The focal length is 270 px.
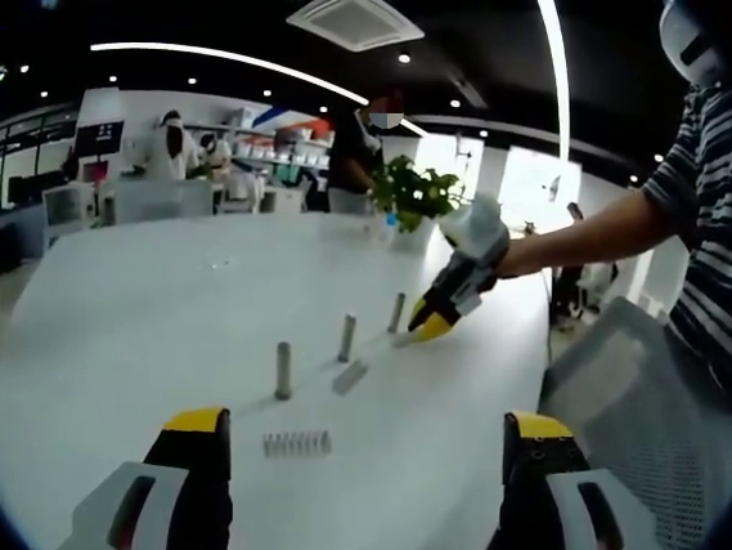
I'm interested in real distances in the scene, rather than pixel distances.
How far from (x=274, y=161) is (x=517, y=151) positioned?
435.9 centimetres

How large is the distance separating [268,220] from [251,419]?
959 millimetres

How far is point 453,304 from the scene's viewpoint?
1.073ft

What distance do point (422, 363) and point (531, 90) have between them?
425.4cm

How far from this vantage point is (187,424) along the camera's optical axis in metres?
0.076

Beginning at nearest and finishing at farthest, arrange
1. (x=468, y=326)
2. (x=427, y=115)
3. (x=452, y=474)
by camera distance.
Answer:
(x=452, y=474)
(x=468, y=326)
(x=427, y=115)

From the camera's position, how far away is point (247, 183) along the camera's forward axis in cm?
256.2

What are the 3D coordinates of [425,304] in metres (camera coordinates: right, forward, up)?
(0.081, 0.366, -0.040)

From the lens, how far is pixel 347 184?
4.831ft

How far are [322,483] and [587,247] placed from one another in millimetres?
408

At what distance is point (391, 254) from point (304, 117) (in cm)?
512.1

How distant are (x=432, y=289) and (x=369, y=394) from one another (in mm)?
178

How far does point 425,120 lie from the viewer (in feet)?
16.357

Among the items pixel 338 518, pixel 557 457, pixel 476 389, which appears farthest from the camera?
pixel 476 389

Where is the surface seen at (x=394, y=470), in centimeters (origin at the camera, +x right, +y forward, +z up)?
(2.1, 17.2, -15.2)

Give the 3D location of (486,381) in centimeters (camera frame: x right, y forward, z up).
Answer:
(15.2, 29.9, -13.3)

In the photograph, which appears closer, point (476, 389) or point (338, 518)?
point (338, 518)

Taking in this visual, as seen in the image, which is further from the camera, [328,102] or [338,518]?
[328,102]

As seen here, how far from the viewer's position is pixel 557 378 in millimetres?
315

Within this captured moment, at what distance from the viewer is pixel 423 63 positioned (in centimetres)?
293.6

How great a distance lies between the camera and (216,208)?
8.191 feet

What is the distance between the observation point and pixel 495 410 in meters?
0.250
